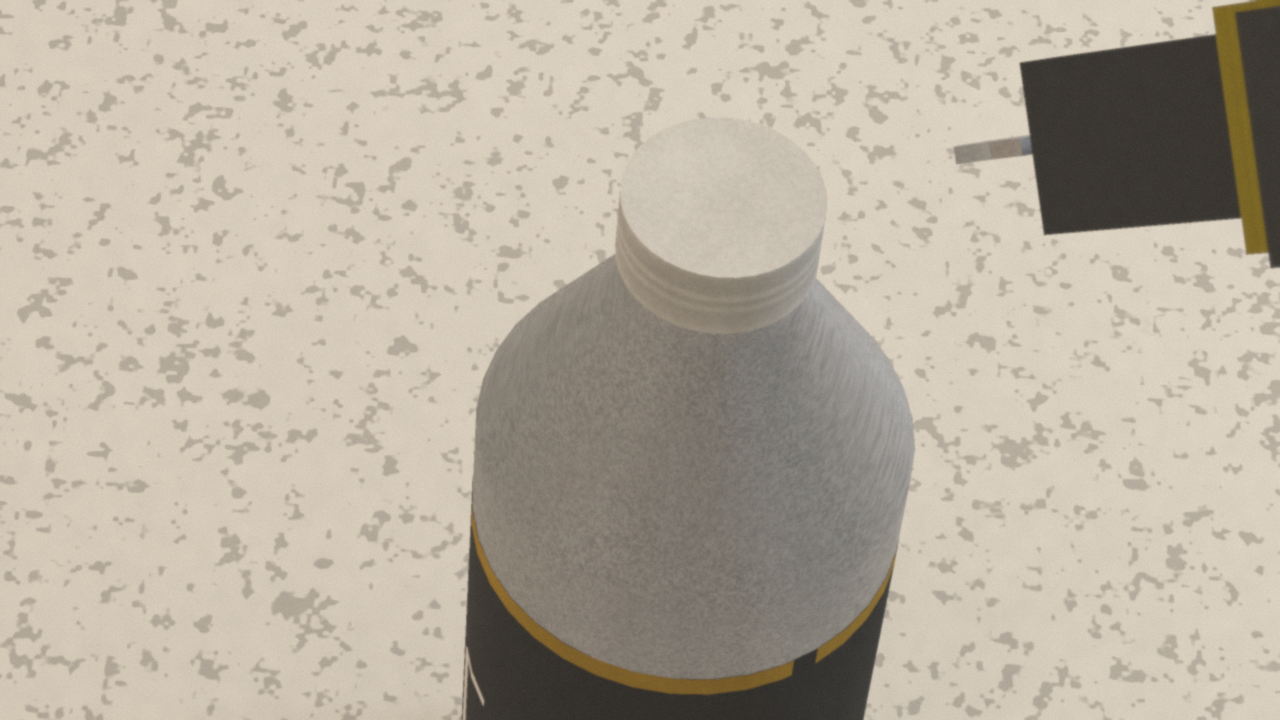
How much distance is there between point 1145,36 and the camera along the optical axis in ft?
2.76

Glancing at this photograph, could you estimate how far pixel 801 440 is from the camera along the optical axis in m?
0.58

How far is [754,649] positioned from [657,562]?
2.4cm

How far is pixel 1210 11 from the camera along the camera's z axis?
2.780ft

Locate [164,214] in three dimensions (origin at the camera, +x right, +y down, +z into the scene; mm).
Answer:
(-97, -30, 796)

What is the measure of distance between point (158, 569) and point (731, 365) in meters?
0.20

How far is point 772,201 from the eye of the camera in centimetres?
56.4

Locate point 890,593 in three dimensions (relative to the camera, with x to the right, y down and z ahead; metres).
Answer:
(0.048, 0.045, 0.750)

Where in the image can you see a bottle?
[688,462]

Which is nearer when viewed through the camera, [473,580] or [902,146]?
[473,580]

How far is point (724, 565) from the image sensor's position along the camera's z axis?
58.6cm

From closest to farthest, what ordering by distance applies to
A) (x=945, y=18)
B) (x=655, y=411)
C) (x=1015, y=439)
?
1. (x=655, y=411)
2. (x=1015, y=439)
3. (x=945, y=18)

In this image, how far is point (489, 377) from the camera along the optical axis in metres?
0.61

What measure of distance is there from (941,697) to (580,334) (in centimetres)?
17.7

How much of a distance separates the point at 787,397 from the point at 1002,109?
260mm

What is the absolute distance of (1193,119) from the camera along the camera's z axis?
0.42m

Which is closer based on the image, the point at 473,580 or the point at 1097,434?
the point at 473,580

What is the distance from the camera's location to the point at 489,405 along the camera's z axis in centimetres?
60.5
